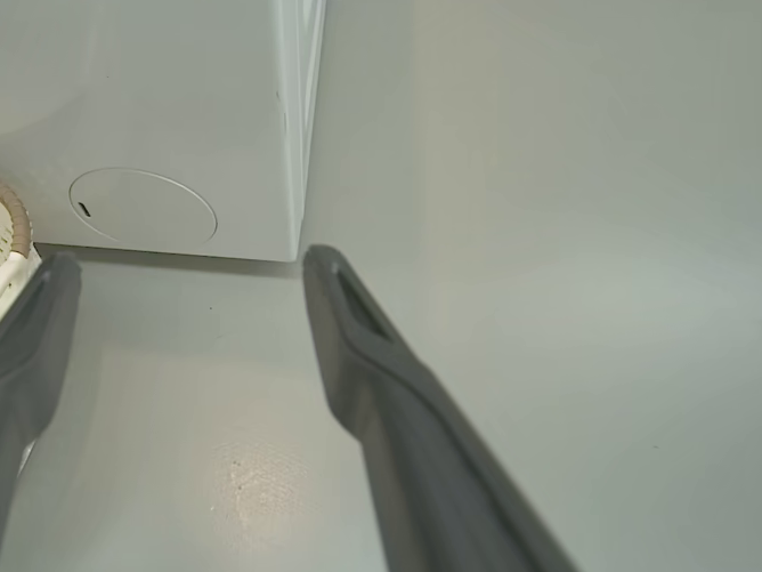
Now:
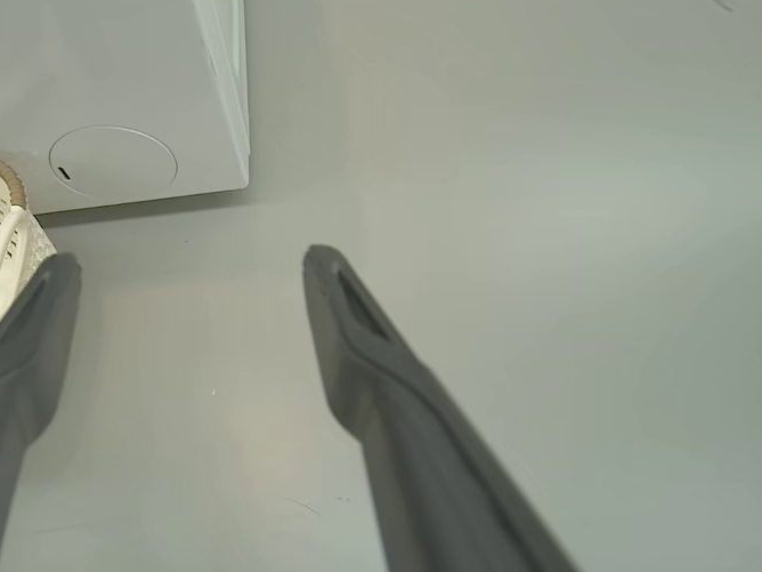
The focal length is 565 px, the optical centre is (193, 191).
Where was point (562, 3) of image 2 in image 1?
[698, 105]
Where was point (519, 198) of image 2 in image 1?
[623, 338]
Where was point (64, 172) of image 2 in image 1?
[84, 209]
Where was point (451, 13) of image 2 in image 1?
[562, 92]
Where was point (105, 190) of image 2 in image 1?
[128, 234]
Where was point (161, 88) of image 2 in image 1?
[217, 141]
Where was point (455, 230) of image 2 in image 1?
[539, 364]
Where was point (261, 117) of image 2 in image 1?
[321, 175]
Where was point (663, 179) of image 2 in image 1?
out of view
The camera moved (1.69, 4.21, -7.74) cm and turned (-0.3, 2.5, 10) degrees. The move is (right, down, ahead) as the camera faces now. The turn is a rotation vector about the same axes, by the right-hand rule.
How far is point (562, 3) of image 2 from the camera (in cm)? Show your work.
Match in image 1: (698, 105)
Lens distortion: too large to triangulate
Depth ≈ 56.9 cm
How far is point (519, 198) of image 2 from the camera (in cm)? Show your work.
Match in image 1: (623, 338)
Lens distortion: too large to triangulate
Depth ≈ 46.9 cm
